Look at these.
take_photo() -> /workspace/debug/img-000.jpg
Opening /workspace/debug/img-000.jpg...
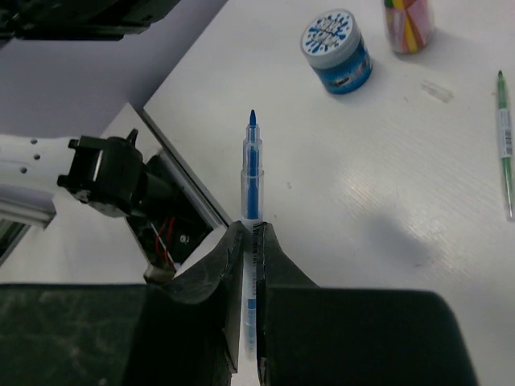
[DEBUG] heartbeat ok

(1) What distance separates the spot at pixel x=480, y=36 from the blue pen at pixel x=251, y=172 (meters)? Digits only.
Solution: 0.333
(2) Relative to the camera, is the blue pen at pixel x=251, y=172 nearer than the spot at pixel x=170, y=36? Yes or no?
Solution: yes
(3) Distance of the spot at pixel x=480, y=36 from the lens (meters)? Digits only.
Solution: 0.321
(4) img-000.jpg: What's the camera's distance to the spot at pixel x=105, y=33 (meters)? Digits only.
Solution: 0.132
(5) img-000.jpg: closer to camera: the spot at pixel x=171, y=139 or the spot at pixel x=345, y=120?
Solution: spot at pixel x=345, y=120
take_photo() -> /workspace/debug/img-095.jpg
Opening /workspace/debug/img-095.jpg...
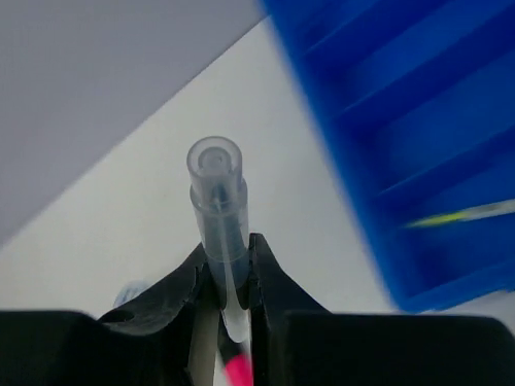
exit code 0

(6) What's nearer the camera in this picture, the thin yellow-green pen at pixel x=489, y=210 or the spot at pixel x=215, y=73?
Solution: thin yellow-green pen at pixel x=489, y=210
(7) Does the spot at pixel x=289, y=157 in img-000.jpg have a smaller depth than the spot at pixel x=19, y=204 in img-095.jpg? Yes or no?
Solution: yes
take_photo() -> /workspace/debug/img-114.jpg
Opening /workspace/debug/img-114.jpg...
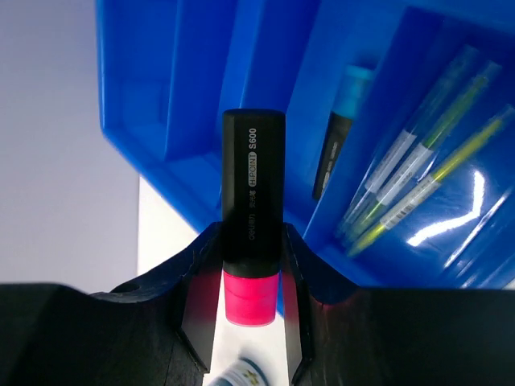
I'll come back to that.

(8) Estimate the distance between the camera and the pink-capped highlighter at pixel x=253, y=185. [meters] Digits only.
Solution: 0.126
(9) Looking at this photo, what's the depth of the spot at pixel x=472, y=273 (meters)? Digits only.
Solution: 0.196
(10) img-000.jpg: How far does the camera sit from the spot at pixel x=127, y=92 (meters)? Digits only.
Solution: 0.636
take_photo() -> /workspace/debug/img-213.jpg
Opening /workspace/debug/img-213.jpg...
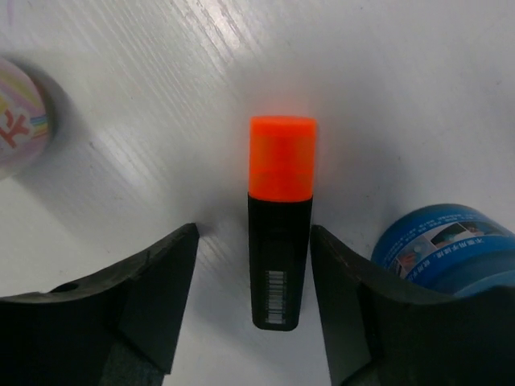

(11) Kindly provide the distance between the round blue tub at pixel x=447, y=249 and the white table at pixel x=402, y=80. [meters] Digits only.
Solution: 0.068
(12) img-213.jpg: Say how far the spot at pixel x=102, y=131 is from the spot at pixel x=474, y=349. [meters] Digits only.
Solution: 0.142
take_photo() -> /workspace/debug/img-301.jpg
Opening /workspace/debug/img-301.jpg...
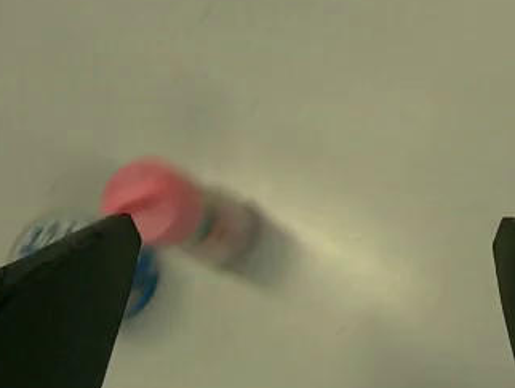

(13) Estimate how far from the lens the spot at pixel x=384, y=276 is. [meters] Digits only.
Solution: 0.400
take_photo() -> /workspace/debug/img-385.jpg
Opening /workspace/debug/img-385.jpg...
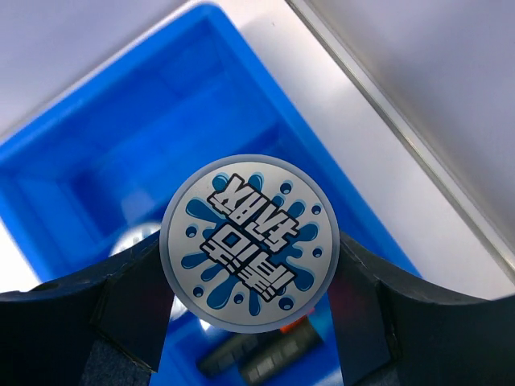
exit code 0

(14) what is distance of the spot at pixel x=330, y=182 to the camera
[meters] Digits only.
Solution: 0.203
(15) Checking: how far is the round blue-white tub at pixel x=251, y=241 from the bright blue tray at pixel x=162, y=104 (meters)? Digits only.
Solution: 0.205
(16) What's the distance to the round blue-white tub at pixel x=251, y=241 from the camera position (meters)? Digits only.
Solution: 0.109
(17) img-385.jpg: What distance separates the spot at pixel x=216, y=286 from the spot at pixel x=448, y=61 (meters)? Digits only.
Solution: 0.237
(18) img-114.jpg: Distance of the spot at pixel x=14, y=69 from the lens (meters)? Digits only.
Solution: 0.314
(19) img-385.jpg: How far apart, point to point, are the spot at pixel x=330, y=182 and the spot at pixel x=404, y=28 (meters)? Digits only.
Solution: 0.150
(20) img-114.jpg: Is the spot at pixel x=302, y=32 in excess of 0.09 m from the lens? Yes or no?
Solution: yes
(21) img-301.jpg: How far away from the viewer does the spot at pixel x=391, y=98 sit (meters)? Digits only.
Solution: 0.422
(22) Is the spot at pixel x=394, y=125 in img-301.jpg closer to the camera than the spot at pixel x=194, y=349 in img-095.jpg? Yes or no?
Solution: no
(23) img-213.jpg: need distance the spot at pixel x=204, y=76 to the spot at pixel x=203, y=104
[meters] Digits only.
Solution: 0.011
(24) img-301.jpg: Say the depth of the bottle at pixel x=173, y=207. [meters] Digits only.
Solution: 0.338
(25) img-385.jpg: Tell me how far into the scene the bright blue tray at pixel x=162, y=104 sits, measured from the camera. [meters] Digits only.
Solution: 0.272
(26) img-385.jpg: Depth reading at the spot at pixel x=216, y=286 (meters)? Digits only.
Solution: 0.108
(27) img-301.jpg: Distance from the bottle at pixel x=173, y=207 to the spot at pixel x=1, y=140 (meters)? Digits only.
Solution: 0.237
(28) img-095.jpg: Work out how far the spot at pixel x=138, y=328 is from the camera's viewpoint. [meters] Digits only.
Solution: 0.066
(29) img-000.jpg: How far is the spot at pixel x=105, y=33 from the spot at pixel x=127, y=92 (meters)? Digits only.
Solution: 0.561
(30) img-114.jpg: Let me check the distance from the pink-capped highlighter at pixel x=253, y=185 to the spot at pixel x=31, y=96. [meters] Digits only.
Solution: 0.340
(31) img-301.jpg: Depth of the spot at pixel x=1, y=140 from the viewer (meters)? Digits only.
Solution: 0.511
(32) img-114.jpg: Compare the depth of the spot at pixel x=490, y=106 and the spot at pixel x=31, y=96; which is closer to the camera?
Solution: spot at pixel x=490, y=106
